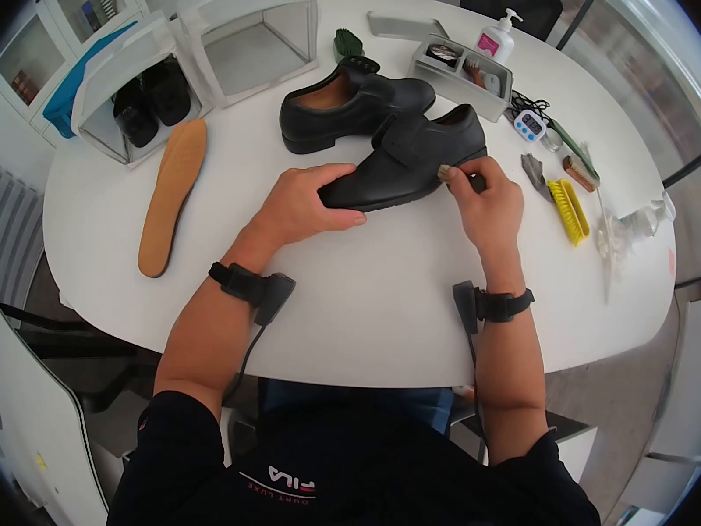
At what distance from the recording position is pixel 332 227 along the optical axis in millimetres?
319

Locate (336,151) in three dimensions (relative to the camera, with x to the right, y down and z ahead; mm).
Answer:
(-23, -178, 404)

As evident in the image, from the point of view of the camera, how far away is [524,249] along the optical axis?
38.3cm

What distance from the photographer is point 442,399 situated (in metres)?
0.44

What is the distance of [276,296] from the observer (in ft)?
1.07

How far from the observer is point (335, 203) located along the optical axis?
318mm

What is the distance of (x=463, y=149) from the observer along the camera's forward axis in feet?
1.08

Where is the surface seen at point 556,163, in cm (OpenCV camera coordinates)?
(45.1, -21.4, 43.1)

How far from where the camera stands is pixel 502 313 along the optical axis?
0.947 feet

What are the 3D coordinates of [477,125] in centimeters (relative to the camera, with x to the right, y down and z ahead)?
(19.6, -21.0, 34.2)

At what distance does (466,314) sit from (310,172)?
27.0cm

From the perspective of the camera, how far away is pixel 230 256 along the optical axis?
11.95 inches

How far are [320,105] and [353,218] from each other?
218 millimetres

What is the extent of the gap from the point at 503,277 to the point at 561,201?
0.939 ft

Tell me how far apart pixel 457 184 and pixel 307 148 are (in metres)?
0.24

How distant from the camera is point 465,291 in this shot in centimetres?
32.1

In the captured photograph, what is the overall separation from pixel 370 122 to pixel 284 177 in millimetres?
181

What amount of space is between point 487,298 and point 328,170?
25.5 cm
